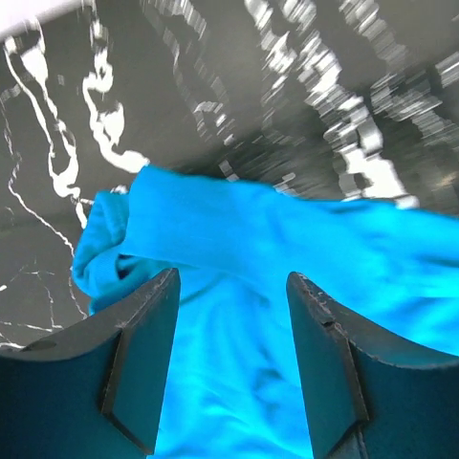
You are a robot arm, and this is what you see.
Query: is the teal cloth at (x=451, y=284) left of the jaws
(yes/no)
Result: no
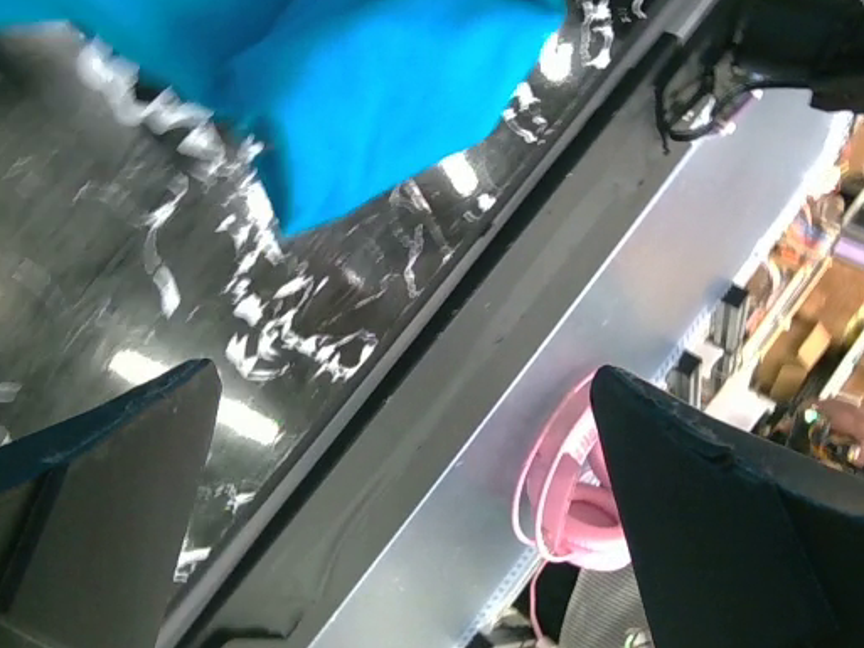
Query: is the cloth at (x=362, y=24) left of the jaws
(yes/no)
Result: yes
